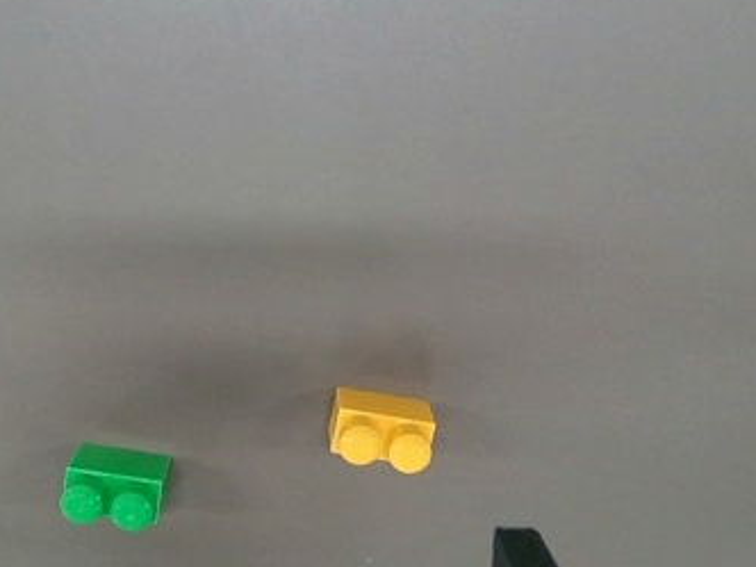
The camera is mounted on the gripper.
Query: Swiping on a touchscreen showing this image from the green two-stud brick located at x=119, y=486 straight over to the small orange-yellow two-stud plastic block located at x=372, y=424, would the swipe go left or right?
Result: right
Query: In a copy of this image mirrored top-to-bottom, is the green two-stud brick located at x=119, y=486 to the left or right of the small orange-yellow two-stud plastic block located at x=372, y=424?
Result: left
